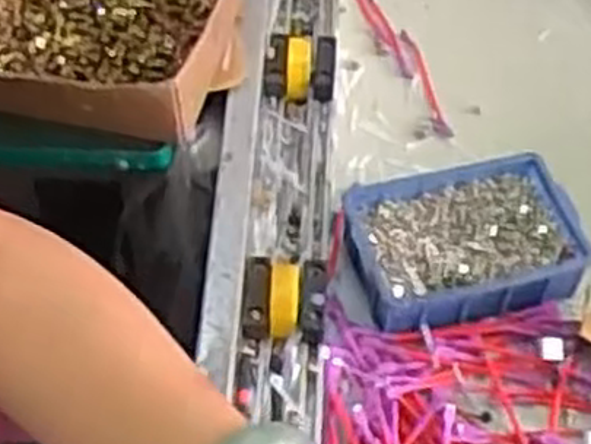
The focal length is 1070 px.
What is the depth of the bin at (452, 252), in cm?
73.2
